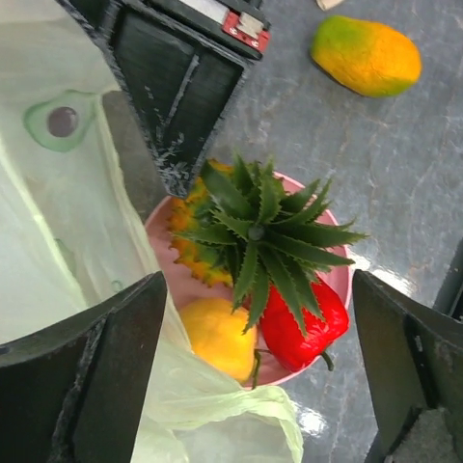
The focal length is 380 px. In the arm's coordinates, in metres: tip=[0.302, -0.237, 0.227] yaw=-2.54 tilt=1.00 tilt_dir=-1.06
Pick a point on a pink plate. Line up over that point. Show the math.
Pink plate: pixel (184, 288)
Spot straight below the gripper: (227, 278)
Gap right in the picture ≈ -0.039 m
Gap up in the picture ≈ -0.009 m
Picture right, in the arm's axes = (cos(yaw), sin(yaw)) = (cos(-2.54), sin(-2.54)) = (-0.824, -0.566)
Picture up, in the arm's axes = (-sin(yaw), cos(yaw)) = (0.566, -0.824)
Move = gap right * picture right + gap up * picture up = -0.039 * (-0.824, -0.566) + (-0.009) * (0.566, -0.824) = (0.027, 0.029) m
Goal = tip + move = (0.302, -0.237) + (0.027, 0.029) = (0.329, -0.208) m
Distance to move = sqrt(0.027^2 + 0.029^2) = 0.040 m
Lined up to begin with (within 0.02 m)? 0.040 >= 0.02, so no
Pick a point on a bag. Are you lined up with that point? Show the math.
Bag: pixel (58, 226)
Spot straight below the gripper: (227, 278)
Gap right in the picture ≈ -0.124 m
Gap up in the picture ≈ 0.037 m
Picture right, in the arm's axes = (cos(yaw), sin(yaw)) = (cos(-2.54), sin(-2.54)) = (-0.824, -0.566)
Picture up, in the arm's axes = (-sin(yaw), cos(yaw)) = (0.566, -0.824)
Move = gap right * picture right + gap up * picture up = -0.124 * (-0.824, -0.566) + 0.037 * (0.566, -0.824) = (0.123, 0.040) m
Goal = tip + move = (0.302, -0.237) + (0.123, 0.040) = (0.425, -0.197) m
Distance to move = sqrt(0.123^2 + 0.040^2) = 0.129 m
Lined up (within 0.02 m)? 0.129 >= 0.02, so no
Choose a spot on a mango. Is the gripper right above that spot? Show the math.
Mango: pixel (367, 55)
Spot straight below the gripper: (227, 278)
Gap right in the picture ≈ 0.125 m
Gap up in the picture ≈ 0.207 m
Picture right, in the arm's axes = (cos(yaw), sin(yaw)) = (cos(-2.54), sin(-2.54)) = (-0.824, -0.566)
Picture up, in the arm's axes = (-sin(yaw), cos(yaw)) = (0.566, -0.824)
Move = gap right * picture right + gap up * picture up = 0.125 * (-0.824, -0.566) + 0.207 * (0.566, -0.824) = (0.014, -0.241) m
Goal = tip + move = (0.302, -0.237) + (0.014, -0.241) = (0.316, -0.478) m
Distance to move = sqrt(0.014^2 + (-0.241)^2) = 0.241 m
Lined up (within 0.02 m)? 0.241 >= 0.02, so no
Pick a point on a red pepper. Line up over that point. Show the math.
Red pepper: pixel (296, 351)
Spot straight below the gripper: (227, 278)
Gap right in the picture ≈ 0.051 m
Gap up in the picture ≈ -0.057 m
Picture right, in the arm's axes = (cos(yaw), sin(yaw)) = (cos(-2.54), sin(-2.54)) = (-0.824, -0.566)
Picture up, in the arm's axes = (-sin(yaw), cos(yaw)) = (0.566, -0.824)
Move = gap right * picture right + gap up * picture up = 0.051 * (-0.824, -0.566) + (-0.057) * (0.566, -0.824) = (-0.074, 0.018) m
Goal = tip + move = (0.302, -0.237) + (-0.074, 0.018) = (0.228, -0.219) m
Distance to move = sqrt((-0.074)^2 + 0.018^2) = 0.076 m
Lined up to begin with (within 0.02 m)? 0.076 >= 0.02, so no
